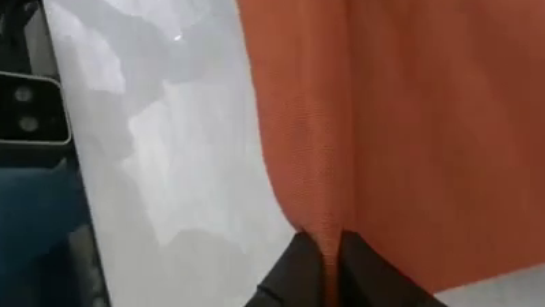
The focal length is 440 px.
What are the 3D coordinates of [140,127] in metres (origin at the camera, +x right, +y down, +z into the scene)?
(-0.065, -0.012, 0.221)

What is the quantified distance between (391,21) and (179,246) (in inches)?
5.08

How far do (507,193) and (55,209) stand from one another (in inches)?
31.93

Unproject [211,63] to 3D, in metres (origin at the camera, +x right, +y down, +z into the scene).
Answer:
(-0.026, -0.038, 0.193)

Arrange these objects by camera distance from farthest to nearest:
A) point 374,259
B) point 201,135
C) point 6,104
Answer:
point 6,104
point 201,135
point 374,259

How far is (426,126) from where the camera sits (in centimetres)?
12.7

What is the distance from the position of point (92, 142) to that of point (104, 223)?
1.78 inches

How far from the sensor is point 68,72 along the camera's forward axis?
0.265 meters

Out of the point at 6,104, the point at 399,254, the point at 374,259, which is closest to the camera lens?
the point at 374,259

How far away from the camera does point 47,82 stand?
10.39 inches

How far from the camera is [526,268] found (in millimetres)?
113

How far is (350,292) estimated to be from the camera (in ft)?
0.273

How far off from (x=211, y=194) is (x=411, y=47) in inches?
3.95

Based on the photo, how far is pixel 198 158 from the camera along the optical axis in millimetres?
194

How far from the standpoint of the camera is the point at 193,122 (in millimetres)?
197

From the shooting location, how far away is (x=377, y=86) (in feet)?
0.429

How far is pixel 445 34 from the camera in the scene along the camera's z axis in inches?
5.02

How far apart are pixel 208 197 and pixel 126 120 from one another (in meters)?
0.070

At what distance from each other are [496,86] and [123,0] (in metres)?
0.189

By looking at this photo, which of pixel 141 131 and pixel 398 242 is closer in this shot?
pixel 398 242

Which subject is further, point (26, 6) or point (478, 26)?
point (26, 6)

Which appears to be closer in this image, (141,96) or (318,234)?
(318,234)

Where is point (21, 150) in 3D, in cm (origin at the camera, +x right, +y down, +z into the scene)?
(-13.4, -0.1, 24.1)
